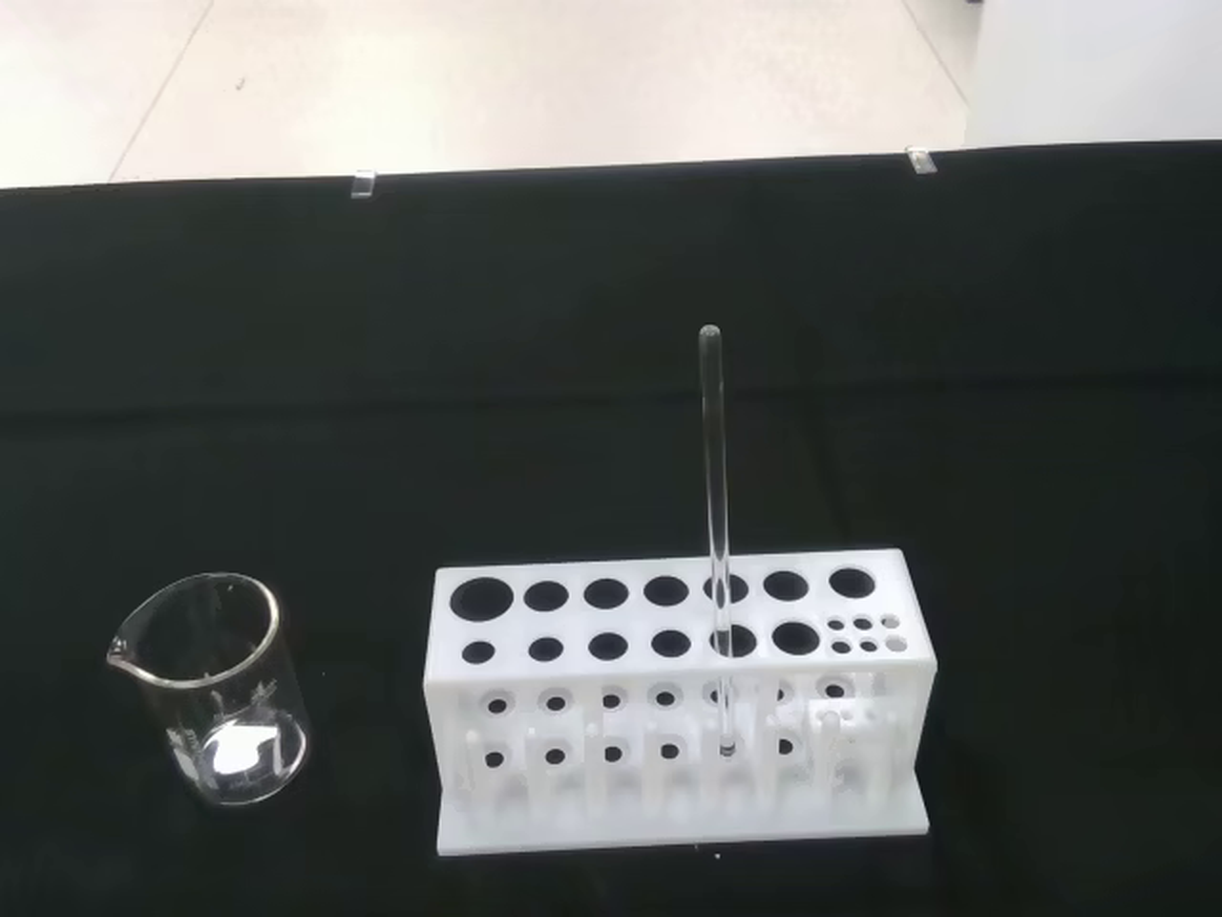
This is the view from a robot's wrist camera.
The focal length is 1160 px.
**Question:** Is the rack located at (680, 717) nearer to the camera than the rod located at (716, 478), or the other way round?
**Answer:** The rod.

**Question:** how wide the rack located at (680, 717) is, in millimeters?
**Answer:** Around 132mm.

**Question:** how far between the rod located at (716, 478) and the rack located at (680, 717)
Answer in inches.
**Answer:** Around 5.3in.

